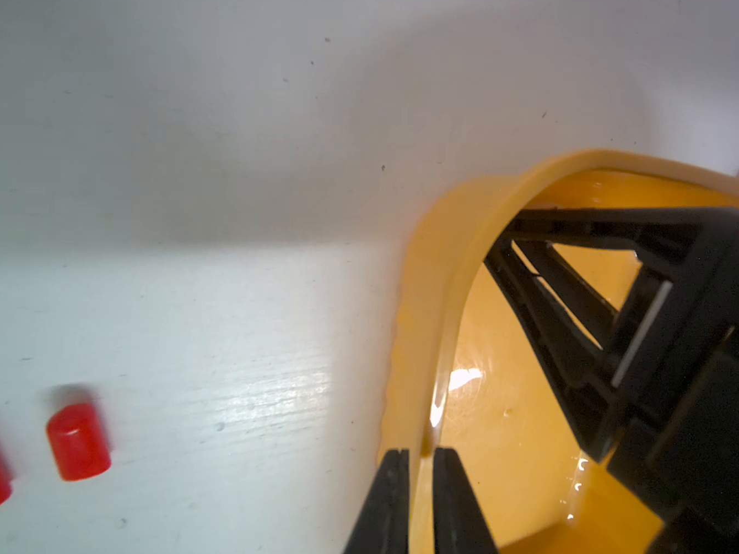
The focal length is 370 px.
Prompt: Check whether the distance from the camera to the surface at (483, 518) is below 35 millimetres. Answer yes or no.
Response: no

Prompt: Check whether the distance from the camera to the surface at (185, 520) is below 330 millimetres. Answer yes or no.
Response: yes

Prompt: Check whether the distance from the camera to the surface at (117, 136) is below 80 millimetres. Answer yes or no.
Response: no

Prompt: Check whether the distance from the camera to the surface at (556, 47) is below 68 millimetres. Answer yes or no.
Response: no

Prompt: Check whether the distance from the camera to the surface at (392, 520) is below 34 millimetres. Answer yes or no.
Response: no

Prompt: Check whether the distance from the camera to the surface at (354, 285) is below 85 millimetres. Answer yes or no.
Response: no

